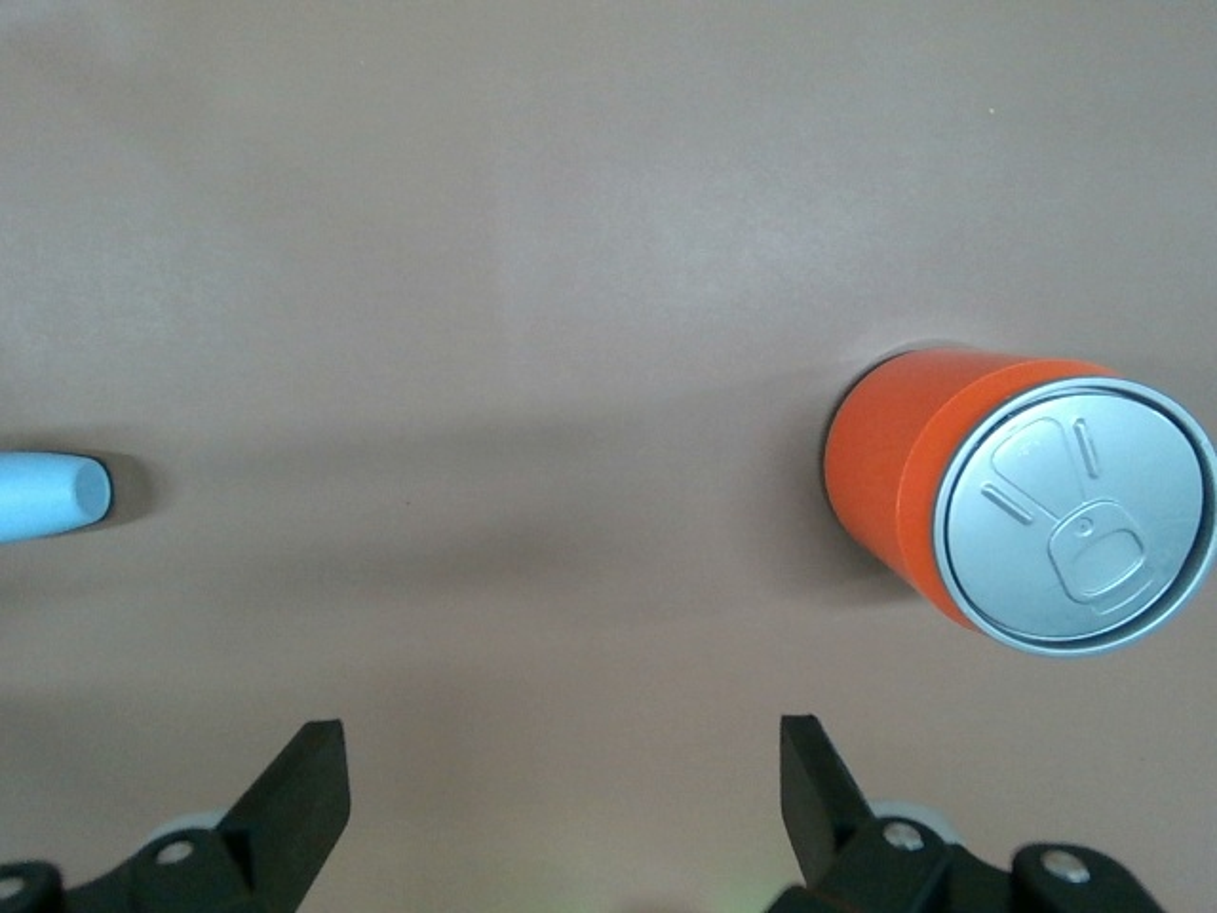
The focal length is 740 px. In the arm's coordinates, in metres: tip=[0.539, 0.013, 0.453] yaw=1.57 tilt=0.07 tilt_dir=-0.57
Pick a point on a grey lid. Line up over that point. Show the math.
Grey lid: at (1075, 503)
Where the gripper would land: (614, 436)
Error right in the picture ≈ 0.268 m
Error up in the picture ≈ -0.013 m
Picture right, in the arm's axes = (cos(yaw), sin(yaw)) = (cos(1.57), sin(1.57)) = (0.001, 1.000)
Picture up, in the arm's axes = (-sin(yaw), cos(yaw)) = (-1.000, 0.001)
Move = error right × picture right + error up × picture up = 0.268 × (0.001, 1.000) + (-0.013) × (-1.000, 0.001) = (0.013, 0.268) m
New position = tip + move = (0.539, 0.013) + (0.013, 0.268) = (0.552, 0.281) m
Length of the move = √(0.013² + 0.268²) = 0.268 m
Lined up before the move (within 0.02 m)? 0.268 ≥ 0.02, so no
